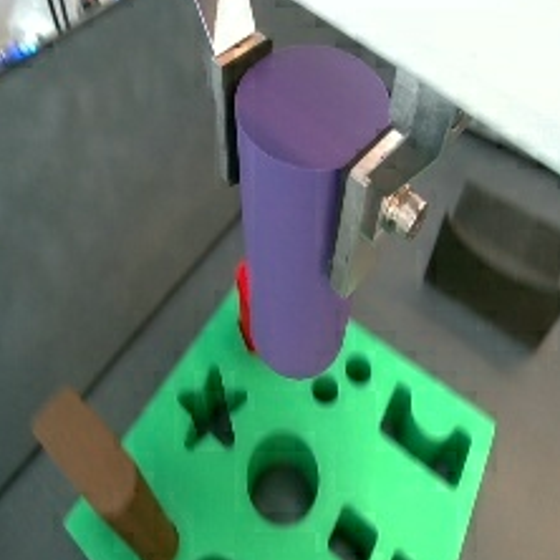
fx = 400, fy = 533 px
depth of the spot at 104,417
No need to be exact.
357 mm

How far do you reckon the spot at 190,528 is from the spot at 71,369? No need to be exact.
174 mm

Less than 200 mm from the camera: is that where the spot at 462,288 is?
nope

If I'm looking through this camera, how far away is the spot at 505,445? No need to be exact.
348 mm

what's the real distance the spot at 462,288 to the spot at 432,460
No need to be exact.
150 mm

